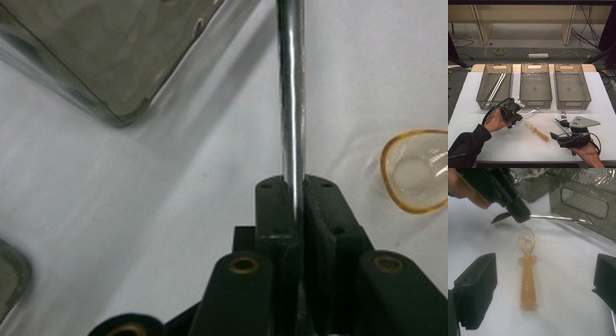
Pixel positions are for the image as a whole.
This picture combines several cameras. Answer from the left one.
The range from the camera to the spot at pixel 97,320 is 12.1 centimeters.
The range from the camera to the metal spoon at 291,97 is 9.6 centimeters.
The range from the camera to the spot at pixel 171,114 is 13.5 centimeters.
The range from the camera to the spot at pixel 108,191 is 13.0 centimeters.
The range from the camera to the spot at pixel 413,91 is 12.9 centimeters.
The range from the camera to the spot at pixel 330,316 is 7.1 centimeters.
